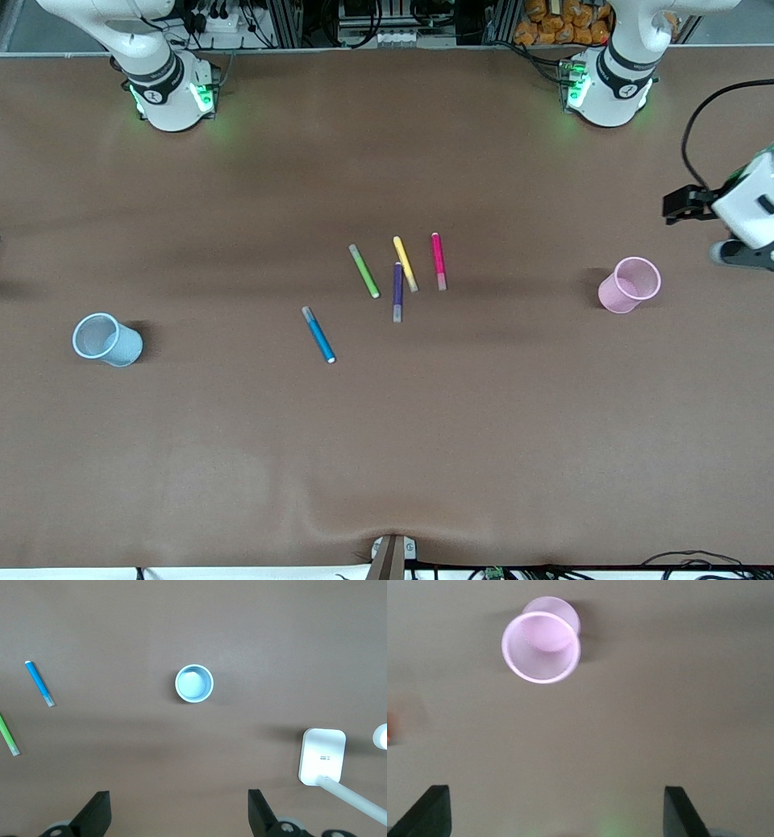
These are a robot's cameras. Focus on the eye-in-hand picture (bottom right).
The pink cup at [541, 640] is the target. How far do I shift sideways and vertically to align? Report lengths in millimeters. Answer in a sentence.
Answer:
Lining the jaws up with the pink cup at [541, 640] requires a translation of 44 mm left and 77 mm up.
Would a 100 mm advance of the TCP along its approach vector fall short of the pink cup at [541, 640]?
Answer:
Yep.
